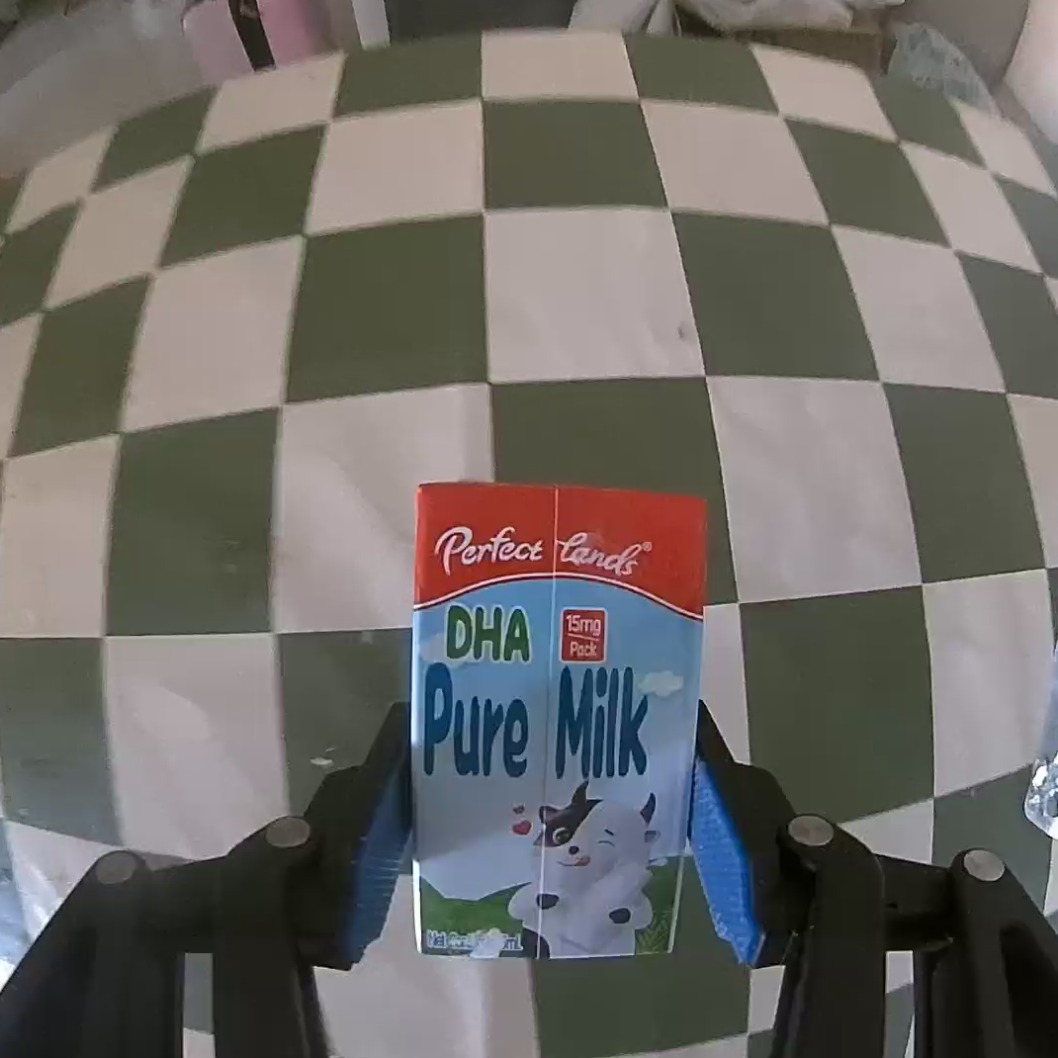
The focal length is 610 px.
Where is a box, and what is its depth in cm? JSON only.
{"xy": [554, 699], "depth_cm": 9.5}
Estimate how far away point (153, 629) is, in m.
0.199
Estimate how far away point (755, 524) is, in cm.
21.2
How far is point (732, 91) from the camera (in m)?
0.255
